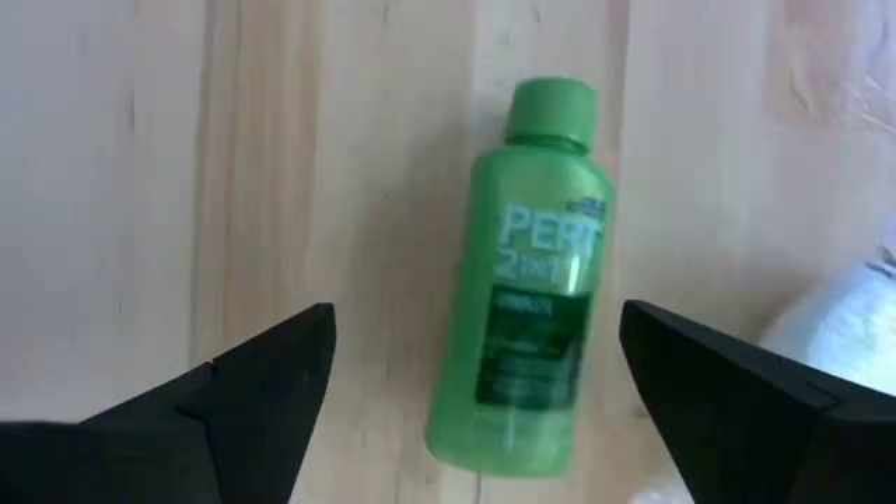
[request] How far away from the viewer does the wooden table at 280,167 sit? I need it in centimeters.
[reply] 13 cm or so.
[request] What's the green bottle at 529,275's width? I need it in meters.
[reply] It's about 0.03 m across.
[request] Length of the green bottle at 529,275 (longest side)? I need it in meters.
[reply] Best guess, 0.10 m.
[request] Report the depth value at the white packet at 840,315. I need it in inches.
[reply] 4 in or so.
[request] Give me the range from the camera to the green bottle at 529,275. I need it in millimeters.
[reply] 106 mm.
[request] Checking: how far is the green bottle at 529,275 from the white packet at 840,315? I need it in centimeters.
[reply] Close to 7 cm.
